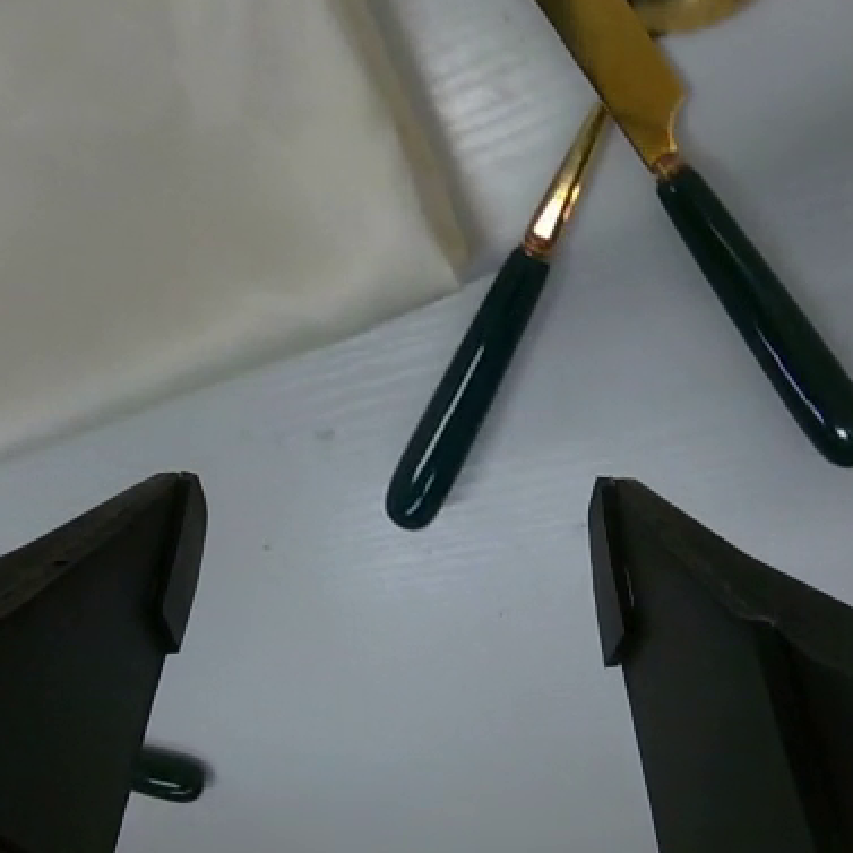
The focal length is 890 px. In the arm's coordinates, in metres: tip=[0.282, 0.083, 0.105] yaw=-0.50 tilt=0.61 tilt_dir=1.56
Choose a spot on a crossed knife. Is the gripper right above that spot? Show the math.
Crossed knife: at (589, 7)
Going straight down, the gripper lands at: (512, 353)
Error right in the image ≈ 0.015 m
Error up in the image ≈ 0.081 m
Image right, in the arm's axes = (cos(yaw), sin(yaw)) = (cos(-0.50), sin(-0.50)) = (0.878, -0.479)
Image up, in the arm's axes = (-sin(yaw), cos(yaw)) = (0.479, 0.878)
Move = error right × image right + error up × image up = 0.015 × (0.878, -0.479) + 0.081 × (0.479, 0.878) = (0.052, 0.064) m
New position = tip + move = (0.282, 0.083) + (0.052, 0.064) = (0.334, 0.147) m
Length of the move = √(0.052² + 0.064²) = 0.082 m
Lined up (within 0.02 m)? 0.082 ≥ 0.02, so no
